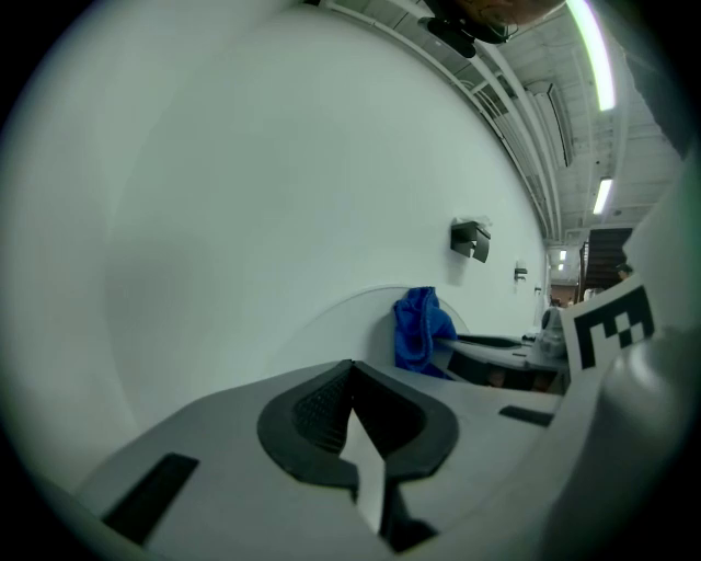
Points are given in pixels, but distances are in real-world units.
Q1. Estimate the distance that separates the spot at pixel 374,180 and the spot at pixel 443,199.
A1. 333 mm

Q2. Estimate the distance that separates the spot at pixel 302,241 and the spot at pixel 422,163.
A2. 542 mm

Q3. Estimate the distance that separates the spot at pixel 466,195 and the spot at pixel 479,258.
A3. 342 mm

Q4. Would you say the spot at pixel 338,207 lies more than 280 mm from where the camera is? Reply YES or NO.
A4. YES

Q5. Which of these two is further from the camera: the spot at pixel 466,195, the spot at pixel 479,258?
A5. The spot at pixel 466,195

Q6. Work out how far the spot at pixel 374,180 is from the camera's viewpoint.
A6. 436 mm

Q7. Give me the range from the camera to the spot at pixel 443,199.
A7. 573 mm

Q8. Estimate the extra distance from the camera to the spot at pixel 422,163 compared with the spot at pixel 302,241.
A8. 158 mm

